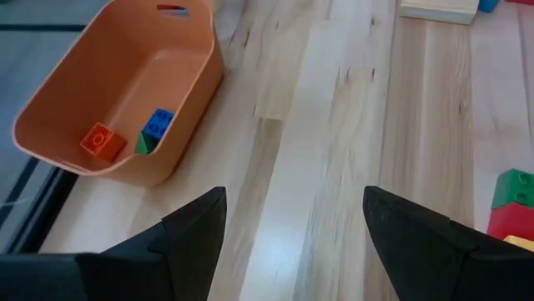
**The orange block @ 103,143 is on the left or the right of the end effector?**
left

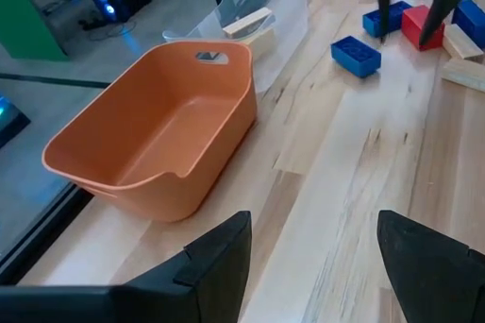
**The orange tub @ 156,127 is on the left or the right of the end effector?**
left

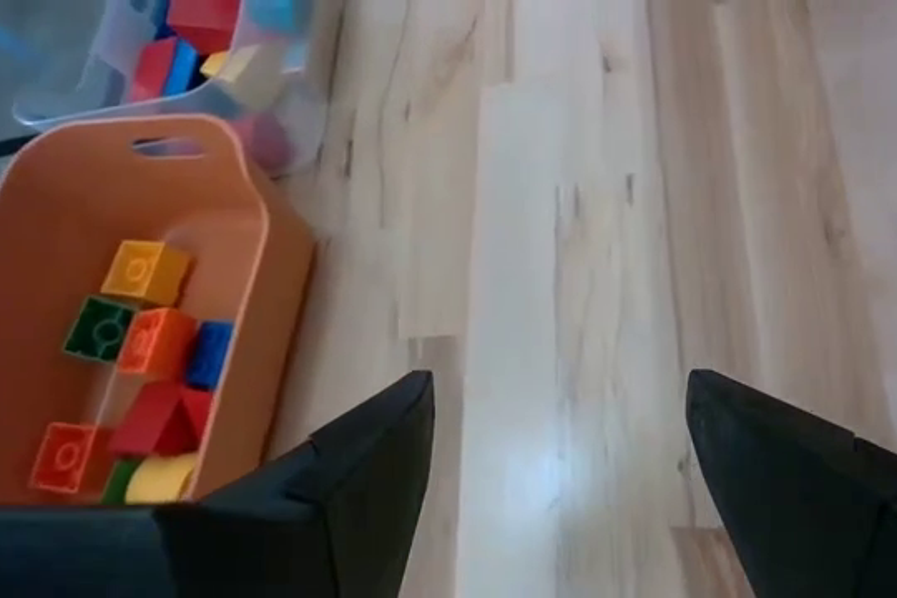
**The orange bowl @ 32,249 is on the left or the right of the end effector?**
left

